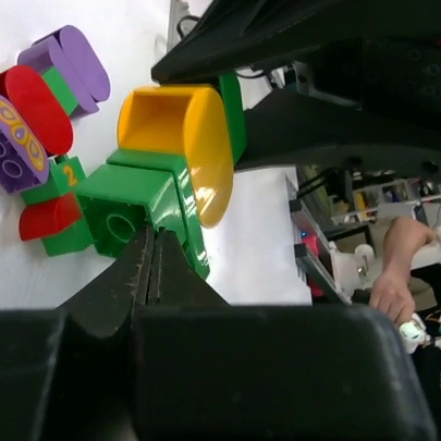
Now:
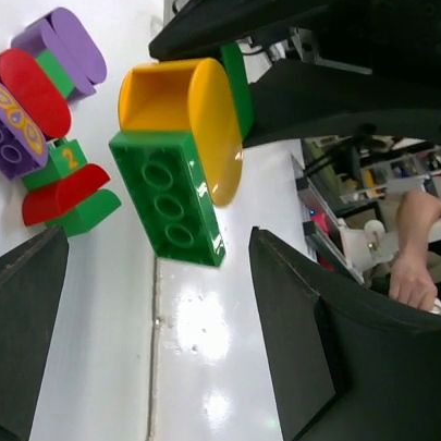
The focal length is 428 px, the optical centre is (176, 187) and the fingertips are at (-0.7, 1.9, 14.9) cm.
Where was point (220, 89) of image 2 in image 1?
[215, 116]
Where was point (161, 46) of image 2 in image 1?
[163, 71]
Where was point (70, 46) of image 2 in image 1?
[76, 64]
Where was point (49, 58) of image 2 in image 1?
[55, 75]
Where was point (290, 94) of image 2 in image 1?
[282, 123]
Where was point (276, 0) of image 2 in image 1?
[272, 37]
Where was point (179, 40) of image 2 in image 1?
[180, 67]
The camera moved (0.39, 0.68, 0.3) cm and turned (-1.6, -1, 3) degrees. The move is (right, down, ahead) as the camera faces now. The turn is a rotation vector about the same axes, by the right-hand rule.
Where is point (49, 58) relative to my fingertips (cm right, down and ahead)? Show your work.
Same point in image 1: (55, 75)
Lens distortion: small
Without the rotation = (55, 75) rotated by (1.6, 1, -3) degrees = (56, 69)
Disparity in y = 69 - 58 = 11 px
Pixels from centre = 69 - 187 = -118 px
Depth = (focal length × move down - pixels from centre × move ahead) / disparity = (428 × 0.68 - (-118) × 0.3) / 11 = (291.04 - (-35.4)) / 11 = 326.44 / 11 = 29.7 cm
Right of the camera = (x - centre x) × depth / focal length = (49 - 176) × 29.7 / 428 = -8.8 cm
Down from the camera = (y - centre y) × depth / focal length = (58 - 187) × 29.7 / 428 = -9.0 cm
From the fingertips = (right, down, depth) - fingertips = (-8.8, -9.0, 29.7) - (-0.7, 1.9, 14.9) = (-8.1, -10.9, 14.8) cm
If I closed now, would that point be between the fingertips? no
